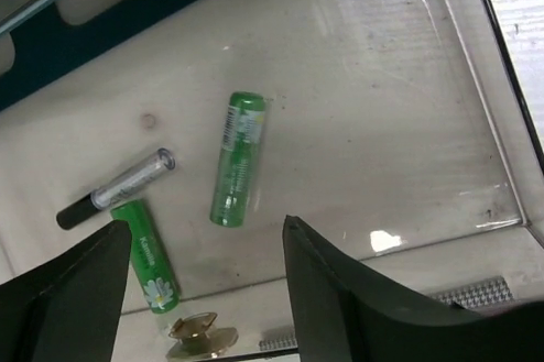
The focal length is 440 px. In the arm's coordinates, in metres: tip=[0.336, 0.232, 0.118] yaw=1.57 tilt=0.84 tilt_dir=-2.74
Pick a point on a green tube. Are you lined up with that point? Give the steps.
Green tube: pixel (149, 261)
Spot straight below the gripper: (281, 187)
Error right in the picture ≈ -0.078 m
Error up in the picture ≈ -0.047 m
Picture right, in the arm's axes = (cos(yaw), sin(yaw)) = (cos(1.57), sin(1.57)) = (0.001, 1.000)
Picture up, in the arm's axes = (-sin(yaw), cos(yaw)) = (-1.000, 0.001)
Move = error right × picture right + error up × picture up = -0.078 × (0.001, 1.000) + (-0.047) × (-1.000, 0.001) = (0.047, -0.078) m
New position = tip + move = (0.336, 0.232) + (0.047, -0.078) = (0.383, 0.154) m
Distance to move = √(0.047² + (-0.078)²) = 0.091 m
Lined up (within 0.02 m)? 0.091 ≥ 0.02, so no
